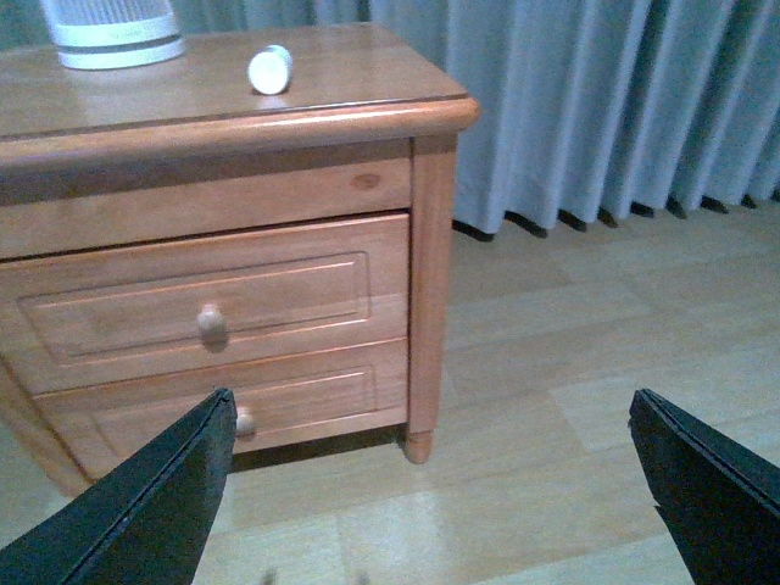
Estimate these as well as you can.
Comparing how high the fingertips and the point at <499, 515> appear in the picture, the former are higher.
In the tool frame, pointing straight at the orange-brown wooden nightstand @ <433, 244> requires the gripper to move down.
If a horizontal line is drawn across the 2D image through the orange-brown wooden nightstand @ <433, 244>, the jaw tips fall below it.
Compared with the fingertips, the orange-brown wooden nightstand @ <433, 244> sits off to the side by 3.1 cm right.
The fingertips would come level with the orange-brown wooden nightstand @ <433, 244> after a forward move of 33.9 cm.
